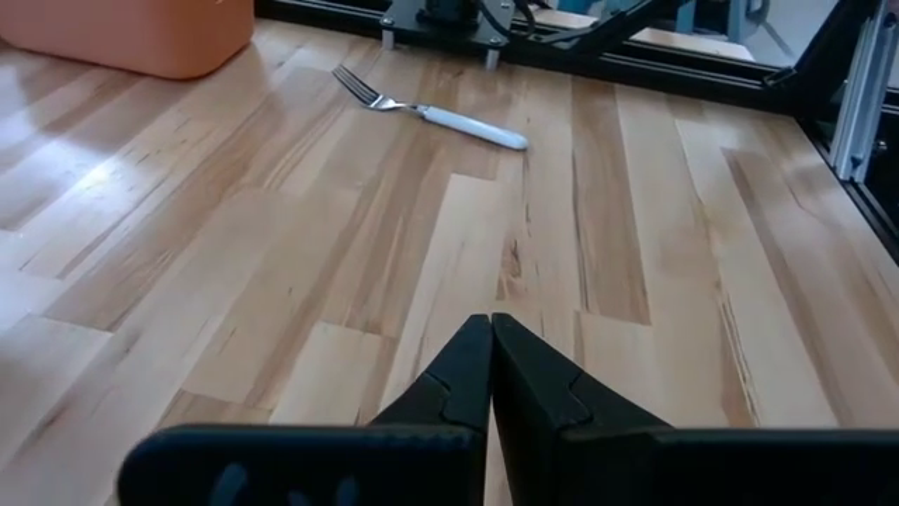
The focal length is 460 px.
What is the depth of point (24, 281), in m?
0.227
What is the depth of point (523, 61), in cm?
45.9
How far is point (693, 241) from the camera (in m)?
0.305
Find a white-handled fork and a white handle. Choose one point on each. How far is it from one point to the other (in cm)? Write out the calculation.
White-handled fork: at (375, 100), depth ≈ 38.4 cm
White handle: at (510, 139), depth ≈ 35.3 cm
Offset in the image plane ≈ 11.7 cm
Depth offset = 38.4 - 35.3 = 3.1 cm
Total distance = √(offset in the image plane² + depth offset²) = √(11.7² + 3.1²) = 12.1 cm
